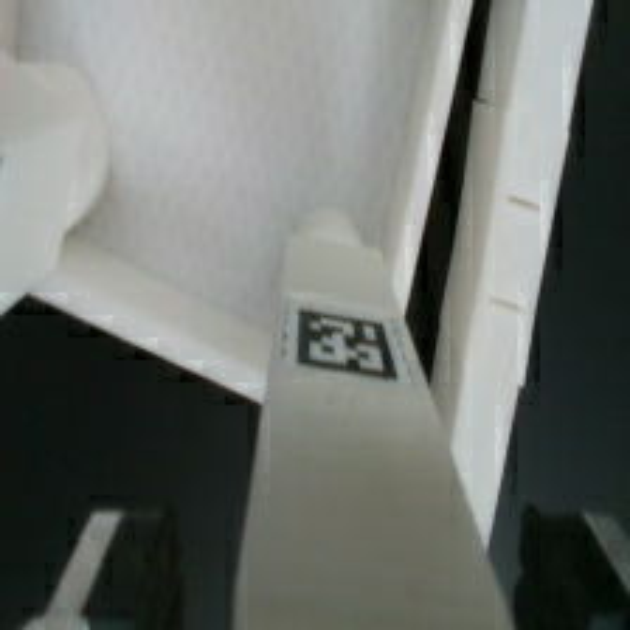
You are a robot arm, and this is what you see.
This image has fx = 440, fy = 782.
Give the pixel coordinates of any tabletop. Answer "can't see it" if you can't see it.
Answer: (226, 142)
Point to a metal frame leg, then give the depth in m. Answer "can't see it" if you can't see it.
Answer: can't see it
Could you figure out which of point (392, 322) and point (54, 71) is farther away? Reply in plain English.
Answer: In this photo, of point (392, 322) and point (54, 71), the more distant one is point (54, 71).
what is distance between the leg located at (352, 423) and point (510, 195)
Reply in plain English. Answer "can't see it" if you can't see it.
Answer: The direct distance between the leg located at (352, 423) and point (510, 195) works out to 0.094 m.
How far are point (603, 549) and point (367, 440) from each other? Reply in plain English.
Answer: The estimated distance from point (367, 440) to point (603, 549) is 0.042 m.
